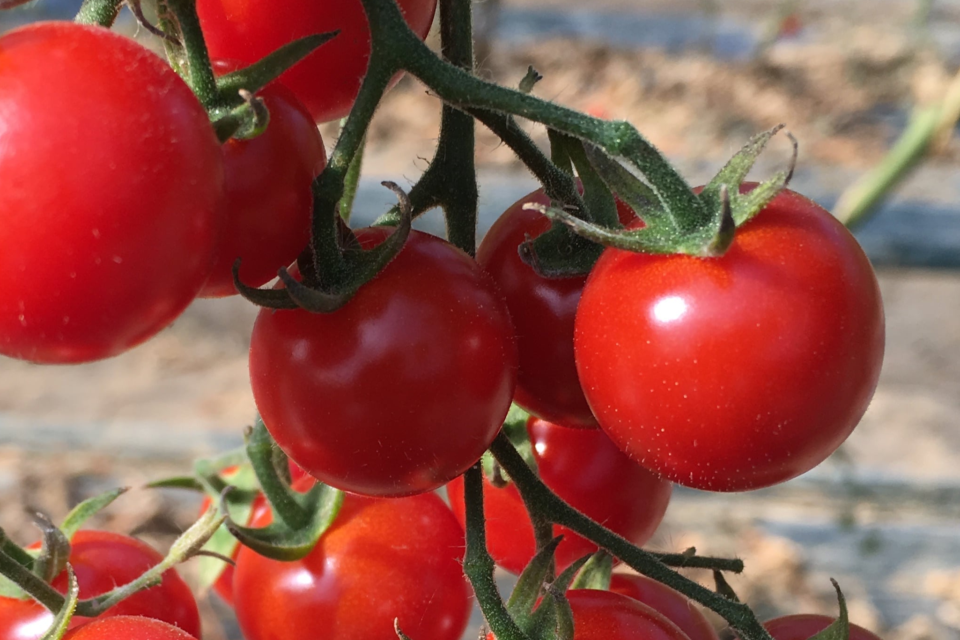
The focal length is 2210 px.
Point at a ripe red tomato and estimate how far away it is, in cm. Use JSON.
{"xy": [56, 194], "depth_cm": 18.4}
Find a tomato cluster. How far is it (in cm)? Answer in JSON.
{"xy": [360, 377], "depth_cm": 21.3}
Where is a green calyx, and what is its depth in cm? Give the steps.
Location: (654, 205)
Edge pixels: (522, 245), (792, 174)
Size in the image = sqrt((792 - 522)**2 + (245 - 174)**2) = 279 px
True size ~ 2.6 cm
Distance = focal length * true size / size in the image = 2210 * 2.6 / 279 = 20.6 cm
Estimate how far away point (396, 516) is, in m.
0.26
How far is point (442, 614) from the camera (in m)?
0.26
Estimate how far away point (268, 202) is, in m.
0.21
